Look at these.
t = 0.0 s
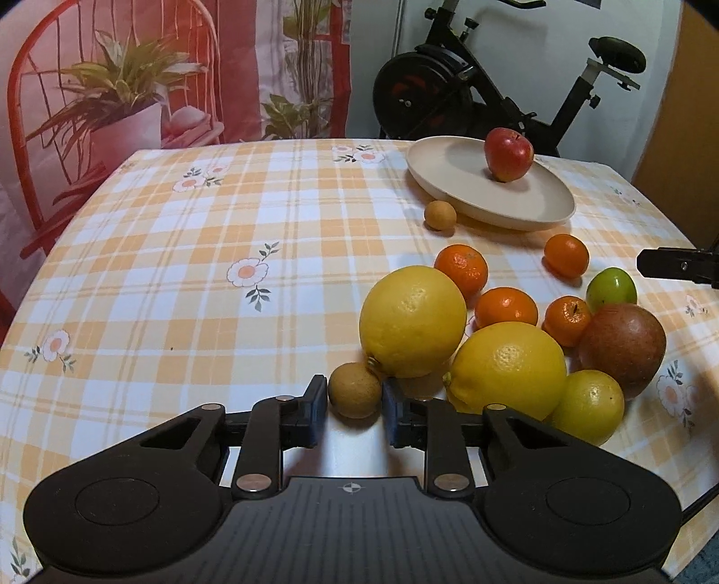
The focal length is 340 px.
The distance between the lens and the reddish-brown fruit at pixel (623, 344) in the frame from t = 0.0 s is 0.144 m.
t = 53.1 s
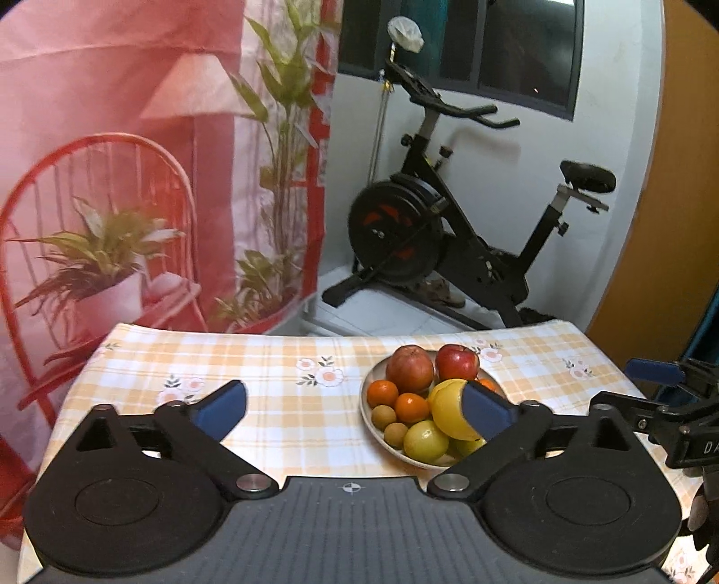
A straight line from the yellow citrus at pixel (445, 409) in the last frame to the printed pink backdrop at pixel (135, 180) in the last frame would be 0.555 m long.
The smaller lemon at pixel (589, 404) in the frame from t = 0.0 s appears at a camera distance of 0.131 m.
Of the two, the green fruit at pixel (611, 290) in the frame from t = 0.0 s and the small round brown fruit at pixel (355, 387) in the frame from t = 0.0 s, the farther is the green fruit.
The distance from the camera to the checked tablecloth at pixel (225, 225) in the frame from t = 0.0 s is 0.276 m.
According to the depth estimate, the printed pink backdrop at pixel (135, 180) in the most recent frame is 0.438 m from the camera.
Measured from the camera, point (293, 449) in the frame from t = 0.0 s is 0.156 m away.
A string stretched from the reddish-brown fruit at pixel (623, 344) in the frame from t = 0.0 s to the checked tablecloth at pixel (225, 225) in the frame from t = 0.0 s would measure 0.310 m.
